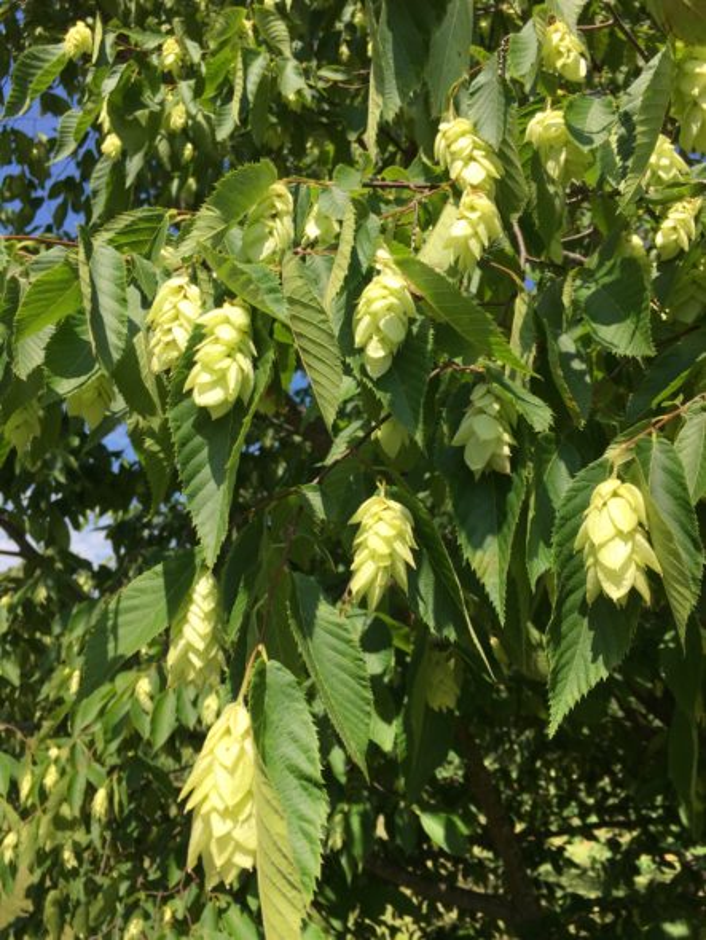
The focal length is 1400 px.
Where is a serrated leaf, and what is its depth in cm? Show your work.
Position in the image: (577, 618)
Endpoints: (552, 733), (584, 469)
Apparent size = √((584 - 552)² + (733 - 469)²) = 266 px
Actual size ≈ 8.0 cm
Distance = focal length × actual size / apparent size = 1400 × 8.0 / 266 = 42.1 cm
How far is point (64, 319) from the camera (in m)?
0.449
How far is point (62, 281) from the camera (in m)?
0.442
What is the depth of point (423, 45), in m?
0.485
